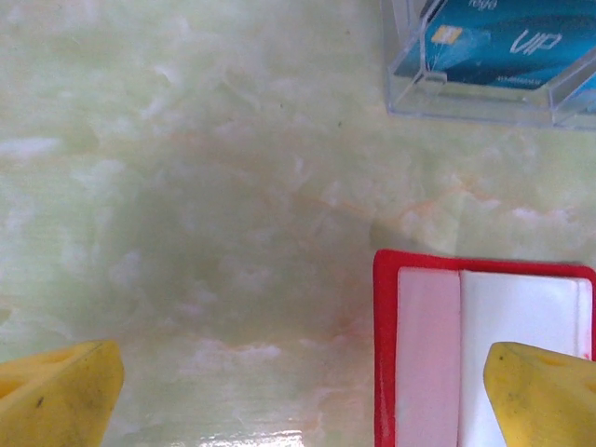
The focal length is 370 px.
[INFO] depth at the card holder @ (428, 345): 0.171 metres
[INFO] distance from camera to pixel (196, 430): 0.144 metres
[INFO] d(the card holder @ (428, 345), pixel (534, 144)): 0.124 metres
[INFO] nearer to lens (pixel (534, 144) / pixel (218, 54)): pixel (218, 54)
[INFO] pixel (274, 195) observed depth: 0.162 metres
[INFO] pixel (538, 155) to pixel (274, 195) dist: 0.149 metres
